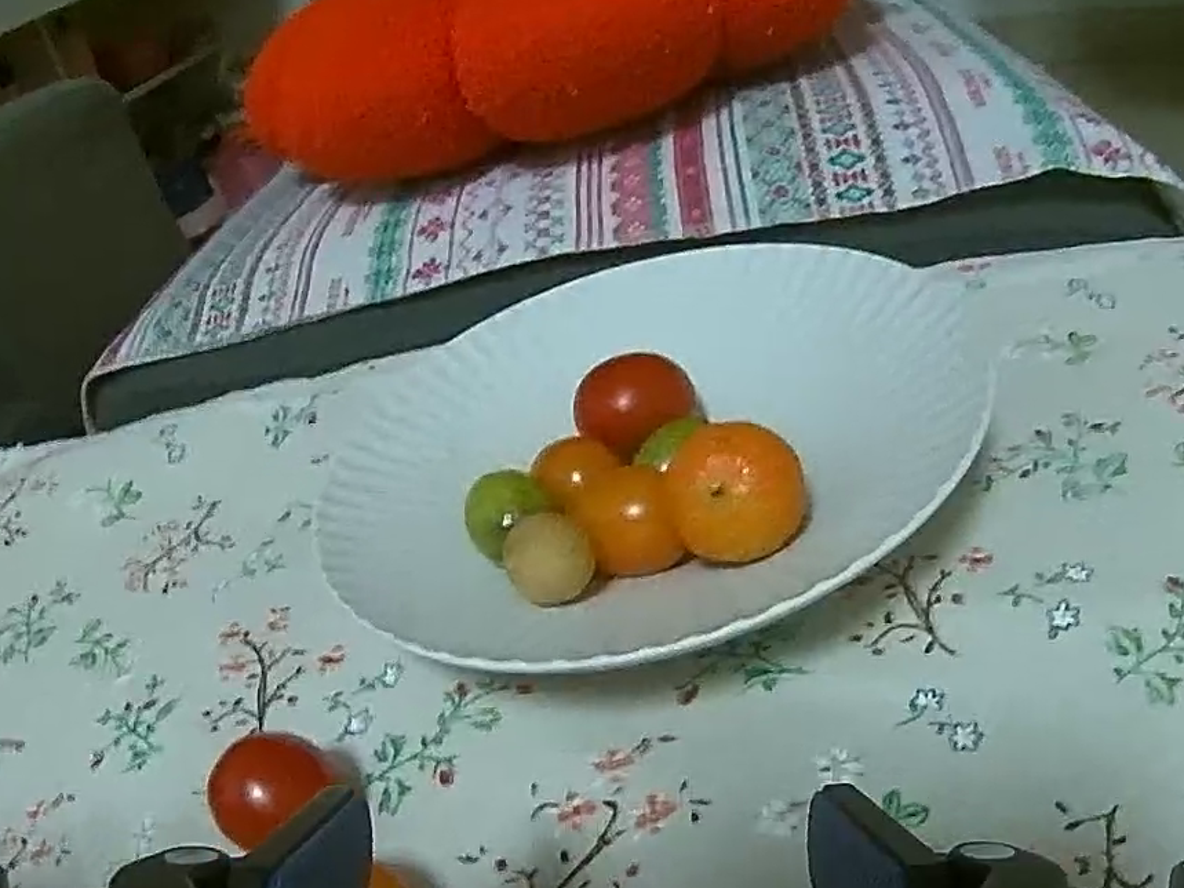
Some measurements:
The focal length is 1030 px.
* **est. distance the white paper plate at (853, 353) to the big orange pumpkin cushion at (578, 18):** 0.202 meters
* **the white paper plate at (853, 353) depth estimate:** 0.318 meters
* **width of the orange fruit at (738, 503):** 0.035 meters
